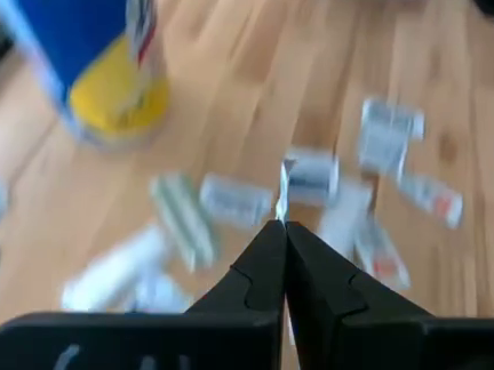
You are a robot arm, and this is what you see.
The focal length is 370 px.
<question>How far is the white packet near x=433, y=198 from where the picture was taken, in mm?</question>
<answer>341</answer>
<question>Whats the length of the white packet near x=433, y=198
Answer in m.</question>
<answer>0.060</answer>
